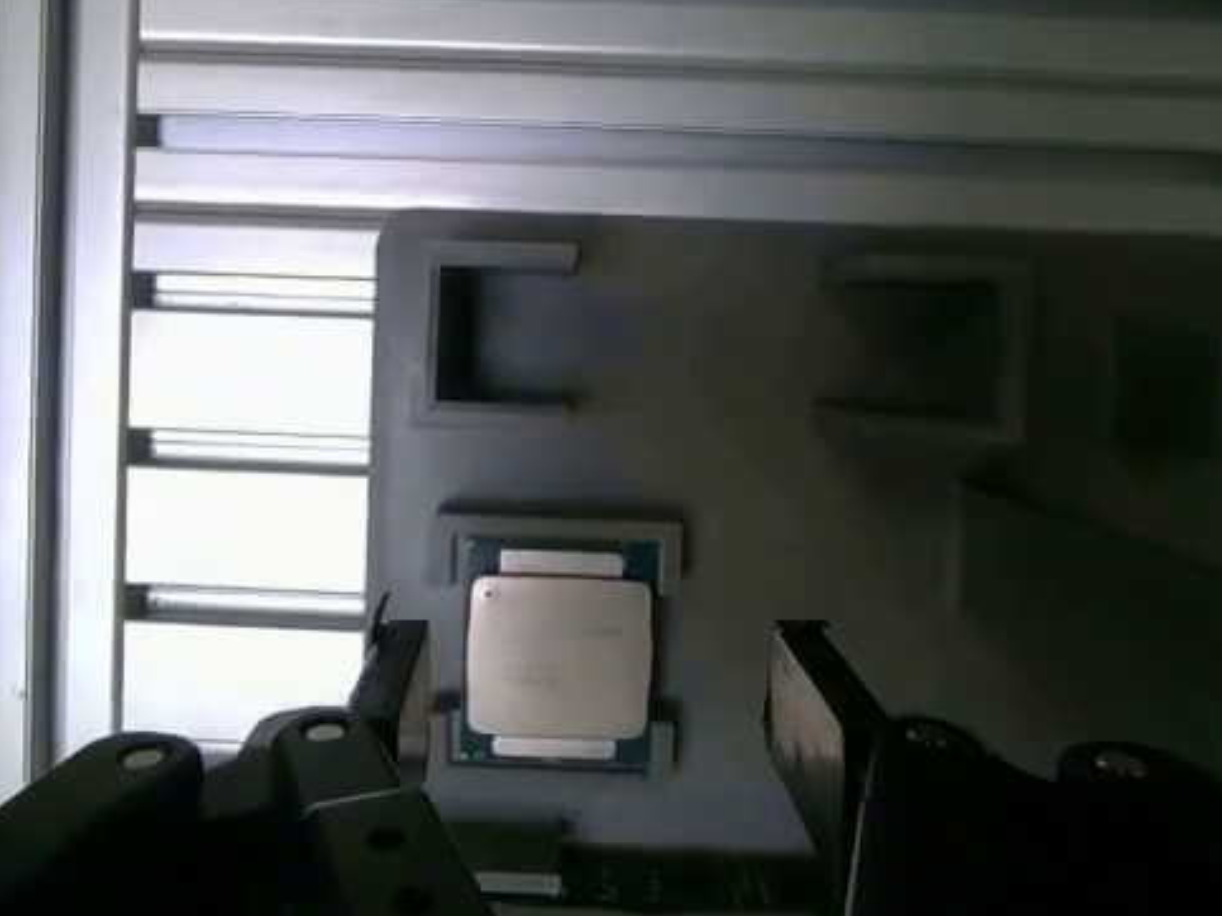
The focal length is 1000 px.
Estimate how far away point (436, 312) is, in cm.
20.6
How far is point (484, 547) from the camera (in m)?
0.23
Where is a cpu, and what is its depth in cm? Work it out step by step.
Pixel: (565, 659)
Opposite edges: (549, 764), (560, 527)
Size in the image = sqrt((560 - 549)**2 + (764 - 527)**2) = 237 px
True size ~ 5.6 cm
Depth = focal length * true size / size in the image = 1000 * 5.6 / 237 = 23.6 cm
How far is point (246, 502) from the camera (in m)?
0.25
